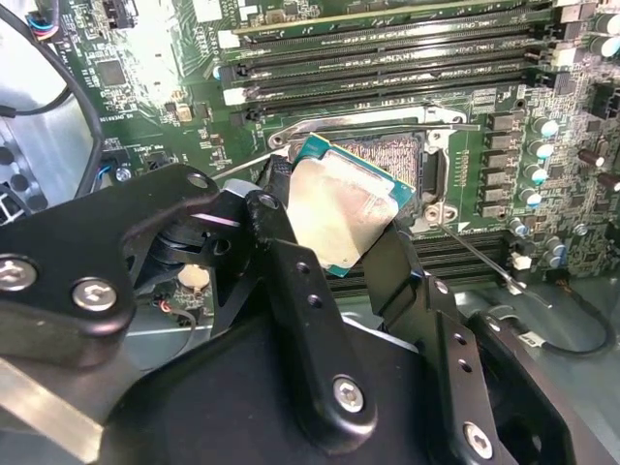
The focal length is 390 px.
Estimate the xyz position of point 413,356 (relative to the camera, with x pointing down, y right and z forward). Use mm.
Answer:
(29, 24, 89)

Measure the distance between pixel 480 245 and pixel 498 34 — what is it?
120 mm

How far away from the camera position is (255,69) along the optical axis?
18.0 cm

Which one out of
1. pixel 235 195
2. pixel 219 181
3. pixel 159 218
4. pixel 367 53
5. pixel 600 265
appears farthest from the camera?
pixel 600 265

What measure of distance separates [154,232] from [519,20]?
0.599ft

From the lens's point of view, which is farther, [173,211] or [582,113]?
[582,113]

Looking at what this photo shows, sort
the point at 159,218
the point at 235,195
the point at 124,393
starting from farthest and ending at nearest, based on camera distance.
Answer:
the point at 235,195, the point at 159,218, the point at 124,393

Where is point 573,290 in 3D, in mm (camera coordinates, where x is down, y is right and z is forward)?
(38, 171, 244)

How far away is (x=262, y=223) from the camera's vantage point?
101mm

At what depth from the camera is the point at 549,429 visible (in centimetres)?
8.4

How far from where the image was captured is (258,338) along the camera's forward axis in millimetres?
72

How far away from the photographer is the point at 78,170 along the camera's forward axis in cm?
22.5

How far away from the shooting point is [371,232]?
149mm

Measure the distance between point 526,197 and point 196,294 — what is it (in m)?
0.21

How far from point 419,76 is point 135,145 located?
15.1 cm

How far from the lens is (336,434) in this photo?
2.24 inches

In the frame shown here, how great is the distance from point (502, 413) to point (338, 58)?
0.16 meters

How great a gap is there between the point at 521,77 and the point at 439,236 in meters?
0.10

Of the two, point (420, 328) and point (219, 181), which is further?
point (219, 181)

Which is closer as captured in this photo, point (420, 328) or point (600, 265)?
point (420, 328)

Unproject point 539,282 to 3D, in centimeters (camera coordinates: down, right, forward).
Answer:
(3.5, 15.6, 25.8)

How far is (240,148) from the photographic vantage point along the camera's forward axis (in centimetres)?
20.6

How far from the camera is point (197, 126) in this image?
0.20 metres
